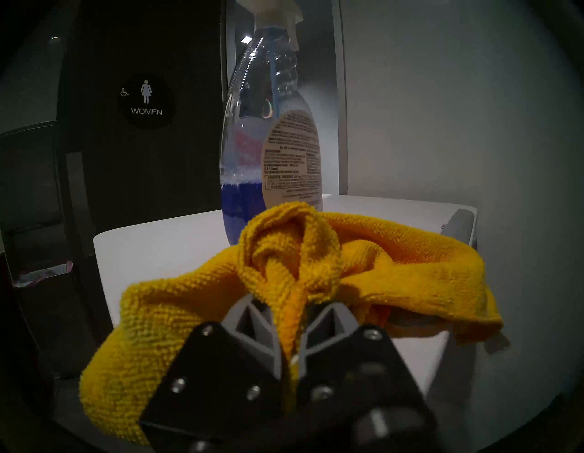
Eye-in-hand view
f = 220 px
point [441, 122]–the white table at [164, 249] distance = 675 mm.
point-to-point distance point [138, 153]–point [340, 203] = 1061 mm.
more distant: point [426, 244] or the white table at [164, 249] = The white table at [164, 249].
distance camera to point [394, 161] = 645 mm.
range to point [441, 122] = 521 mm.
direct distance point [191, 193]–point [426, 244] = 1320 mm.
